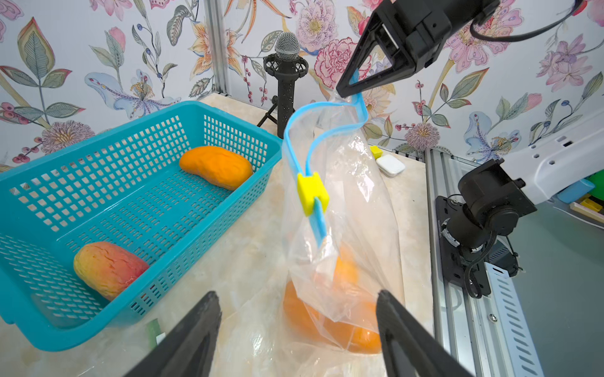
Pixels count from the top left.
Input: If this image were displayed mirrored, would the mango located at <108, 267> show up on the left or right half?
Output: Right
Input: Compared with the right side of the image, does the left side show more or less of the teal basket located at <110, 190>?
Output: More
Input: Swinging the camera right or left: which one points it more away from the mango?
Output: Right
